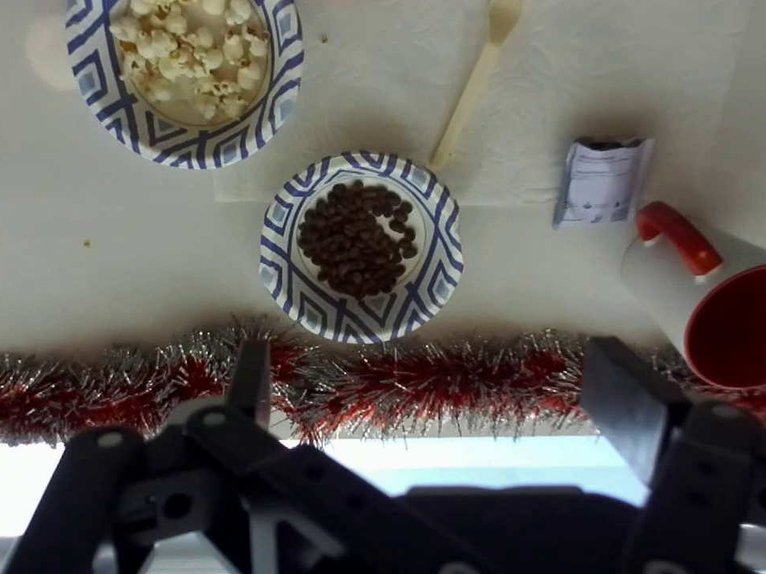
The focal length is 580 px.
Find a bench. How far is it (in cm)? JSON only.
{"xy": [4, 199], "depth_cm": 45.5}
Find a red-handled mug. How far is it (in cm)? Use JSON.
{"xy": [702, 290], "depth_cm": 36.2}
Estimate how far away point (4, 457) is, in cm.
56.1
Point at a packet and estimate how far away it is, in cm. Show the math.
Position in the image: (599, 187)
Edges: (593, 225), (612, 139)
Size in pixels = √((612 − 593)² + (225 − 139)²) = 88 px
Physical size ≈ 6.4 cm
Distance = focal length × physical size ÷ size in pixels = 580 × 6.4 ÷ 88 = 42.2 cm
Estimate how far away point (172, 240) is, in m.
0.465
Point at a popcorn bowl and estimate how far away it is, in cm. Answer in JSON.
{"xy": [187, 148], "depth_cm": 40.2}
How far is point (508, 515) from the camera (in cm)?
9.1
